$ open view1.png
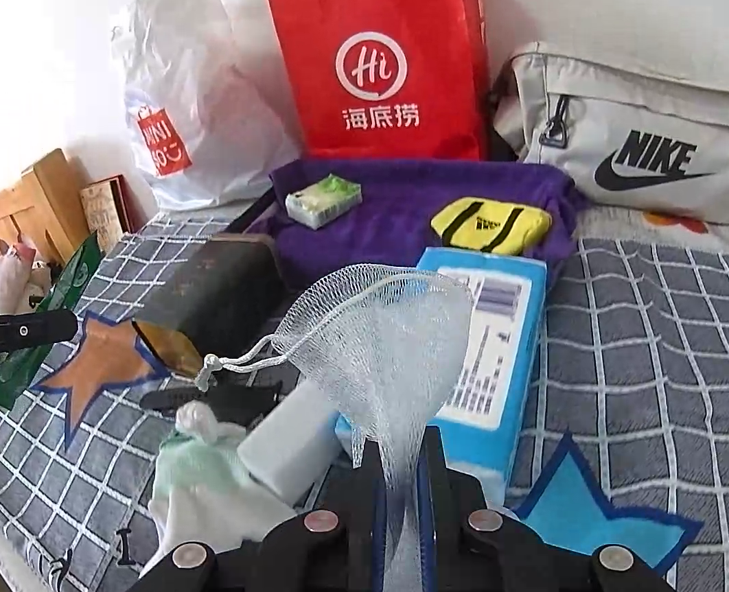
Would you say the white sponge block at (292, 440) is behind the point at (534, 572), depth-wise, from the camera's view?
Yes

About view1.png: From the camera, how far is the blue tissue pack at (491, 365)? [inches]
About 8.5 inches

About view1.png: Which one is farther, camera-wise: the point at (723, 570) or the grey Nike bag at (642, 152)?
The grey Nike bag at (642, 152)

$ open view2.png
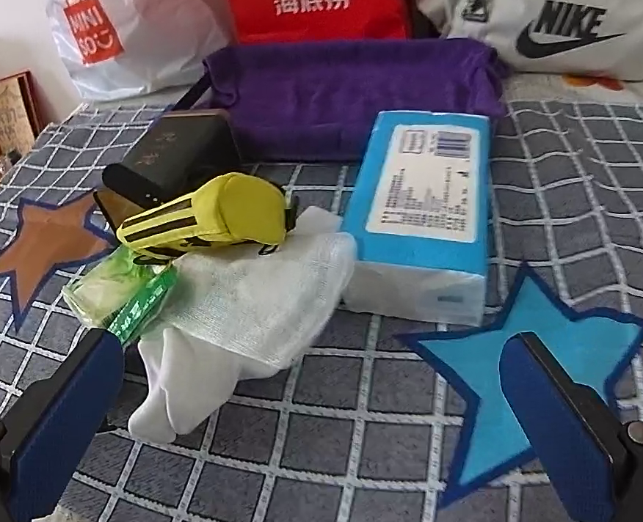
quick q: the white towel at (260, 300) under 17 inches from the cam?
Yes

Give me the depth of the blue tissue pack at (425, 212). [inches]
About 10.4 inches

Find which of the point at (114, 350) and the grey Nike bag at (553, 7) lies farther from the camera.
The grey Nike bag at (553, 7)

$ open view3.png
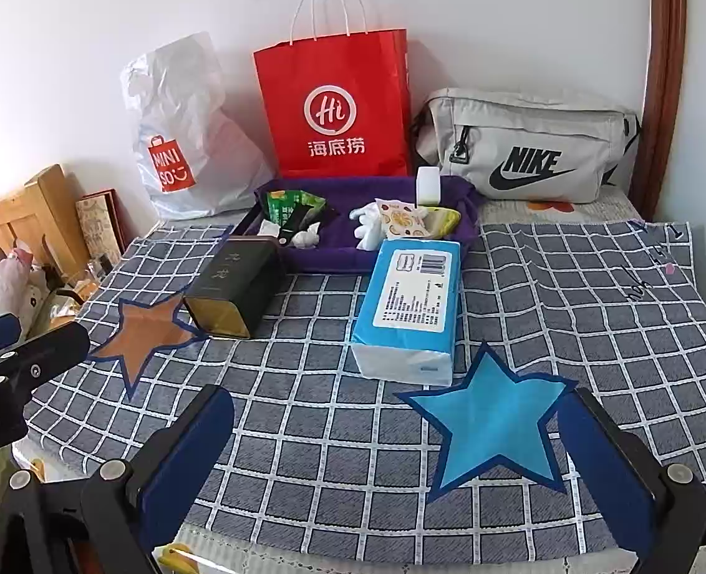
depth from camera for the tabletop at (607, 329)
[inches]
About 13.9 inches

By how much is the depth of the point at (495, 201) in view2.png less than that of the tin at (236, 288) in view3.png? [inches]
2.7 inches

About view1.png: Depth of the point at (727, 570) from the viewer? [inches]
About 5.0 inches

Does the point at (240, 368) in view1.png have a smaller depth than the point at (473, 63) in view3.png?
Yes

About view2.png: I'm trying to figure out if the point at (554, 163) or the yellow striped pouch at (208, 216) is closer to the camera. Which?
The yellow striped pouch at (208, 216)

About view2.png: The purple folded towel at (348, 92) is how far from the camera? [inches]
About 19.0 inches

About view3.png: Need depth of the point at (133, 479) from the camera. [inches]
About 2.7 inches

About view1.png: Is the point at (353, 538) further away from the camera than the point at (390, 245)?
No

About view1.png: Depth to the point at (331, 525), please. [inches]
About 2.8 inches

